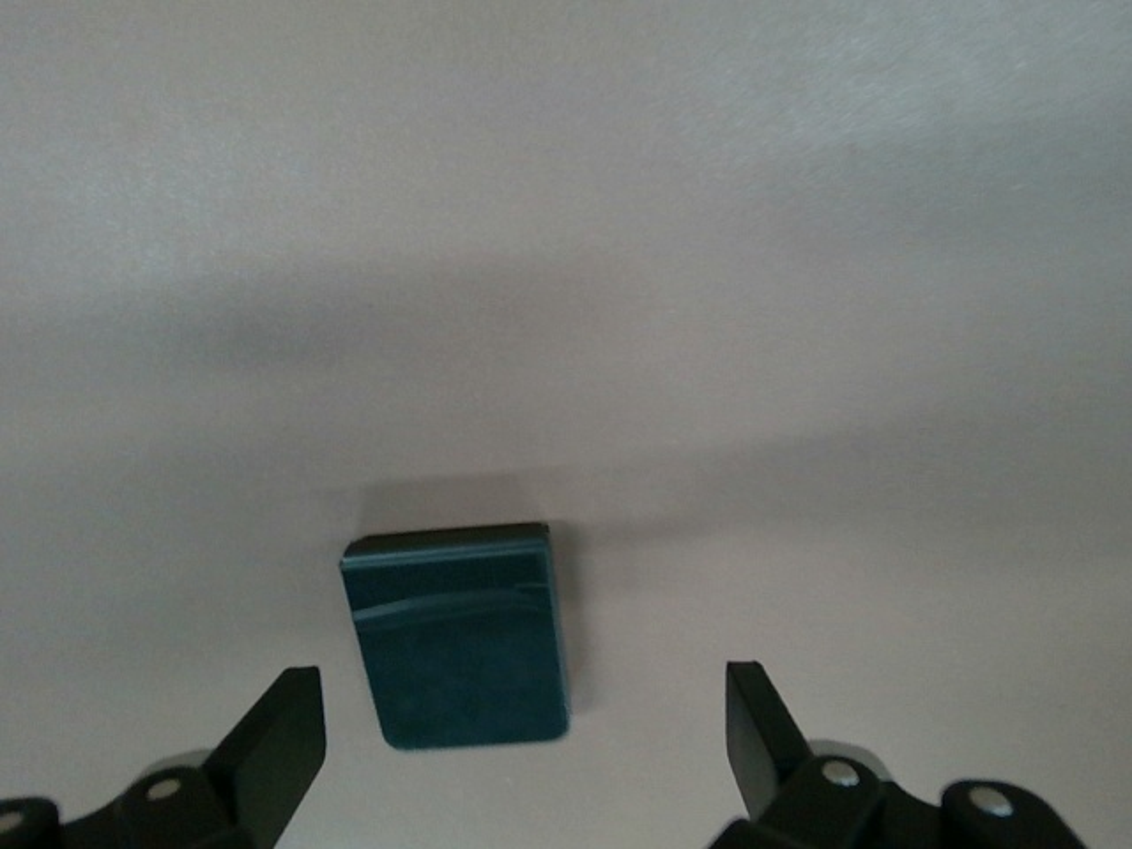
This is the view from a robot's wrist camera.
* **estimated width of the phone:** 6.8 cm
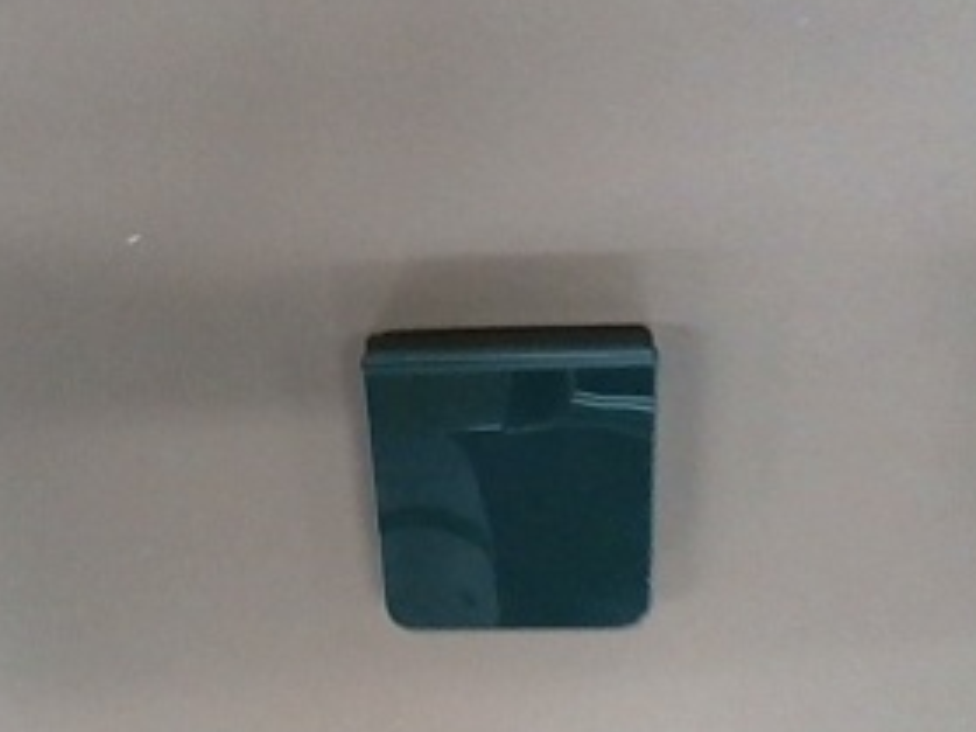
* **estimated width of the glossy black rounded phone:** 6.9 cm
